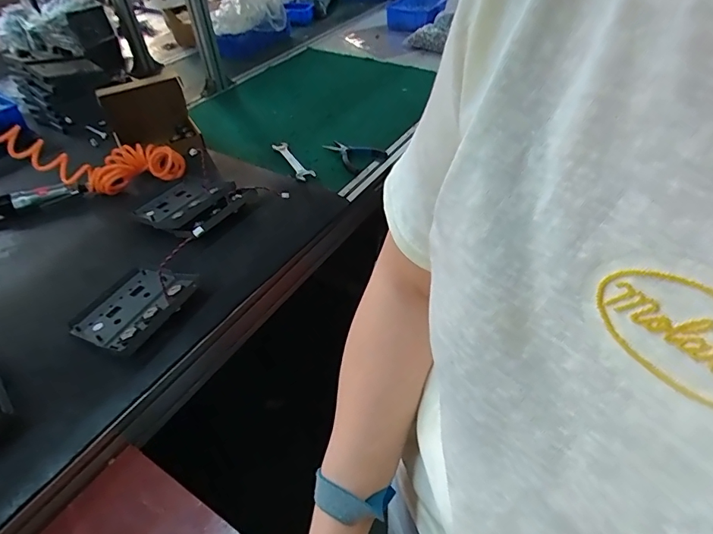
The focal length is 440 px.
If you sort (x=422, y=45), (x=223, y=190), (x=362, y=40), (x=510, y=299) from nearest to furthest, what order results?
(x=510, y=299) → (x=223, y=190) → (x=422, y=45) → (x=362, y=40)

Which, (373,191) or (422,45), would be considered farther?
(422,45)

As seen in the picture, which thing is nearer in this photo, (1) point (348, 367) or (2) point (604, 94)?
(2) point (604, 94)

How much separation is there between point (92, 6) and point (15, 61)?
0.566m

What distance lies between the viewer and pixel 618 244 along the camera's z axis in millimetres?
169

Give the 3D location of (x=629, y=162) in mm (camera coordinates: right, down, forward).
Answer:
(100, -38, 163)

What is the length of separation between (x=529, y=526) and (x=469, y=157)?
0.575 feet

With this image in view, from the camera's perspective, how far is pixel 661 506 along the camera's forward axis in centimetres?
15.4

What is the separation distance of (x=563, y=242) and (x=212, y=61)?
58.08 inches

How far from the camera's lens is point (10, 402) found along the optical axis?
558mm

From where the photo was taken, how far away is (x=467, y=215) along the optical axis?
8.00 inches

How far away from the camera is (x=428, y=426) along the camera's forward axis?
0.330 metres

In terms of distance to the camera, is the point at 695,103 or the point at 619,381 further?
the point at 619,381

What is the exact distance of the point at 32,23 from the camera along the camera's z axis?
1344mm

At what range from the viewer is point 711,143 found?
144mm

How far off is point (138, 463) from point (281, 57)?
1.440 meters

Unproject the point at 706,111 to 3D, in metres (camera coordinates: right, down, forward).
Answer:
(0.113, -0.050, 0.143)

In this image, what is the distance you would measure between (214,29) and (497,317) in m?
1.594

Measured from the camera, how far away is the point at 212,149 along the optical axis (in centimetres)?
105.4

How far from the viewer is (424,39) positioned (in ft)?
5.000

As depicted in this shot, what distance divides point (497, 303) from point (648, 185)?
0.072 metres

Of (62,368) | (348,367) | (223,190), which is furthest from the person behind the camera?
(223,190)

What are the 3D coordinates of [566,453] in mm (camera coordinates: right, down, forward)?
(86, 77, 182)
